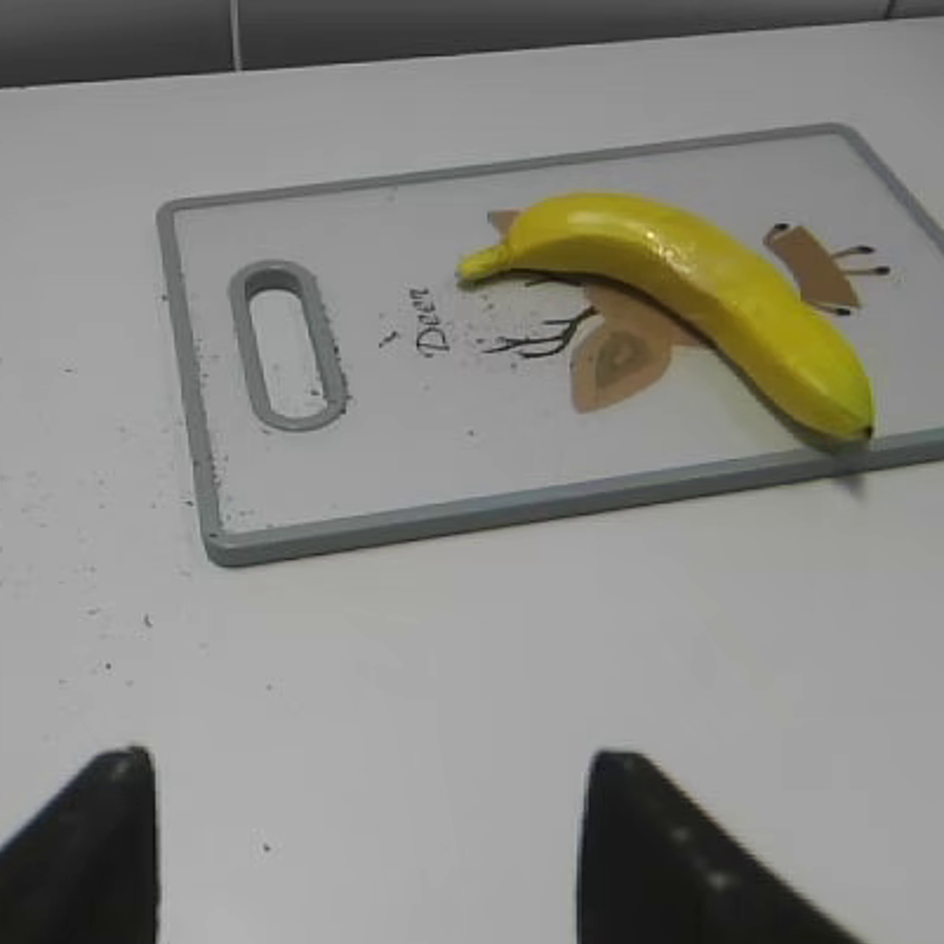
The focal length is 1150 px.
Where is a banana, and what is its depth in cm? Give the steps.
Position in the image: (657, 248)
Endpoints: (517, 221), (865, 371)
Apparent span = √((865 - 517)² + (371 - 221)²) = 379 px
True span ≈ 15.9 cm
Depth = focal length · true span / apparent span = 1150 · 15.9 / 379 = 48.2 cm
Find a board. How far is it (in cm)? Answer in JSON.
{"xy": [375, 401], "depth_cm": 47.3}
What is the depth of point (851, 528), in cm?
43.8
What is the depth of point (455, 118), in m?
0.619
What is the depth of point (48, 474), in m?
0.455
